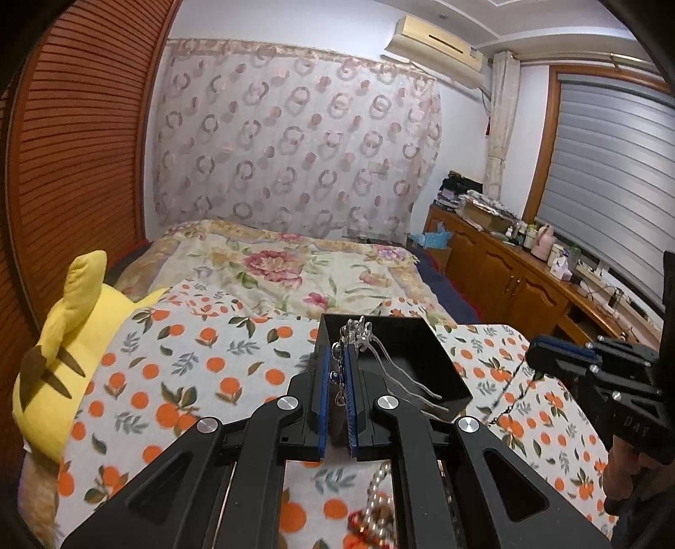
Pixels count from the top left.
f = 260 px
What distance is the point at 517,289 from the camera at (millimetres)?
1278
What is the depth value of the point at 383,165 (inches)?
75.3
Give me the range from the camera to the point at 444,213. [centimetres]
199.7
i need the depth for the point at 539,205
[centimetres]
148.8
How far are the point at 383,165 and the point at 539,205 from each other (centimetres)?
131.8
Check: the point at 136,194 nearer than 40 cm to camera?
No.
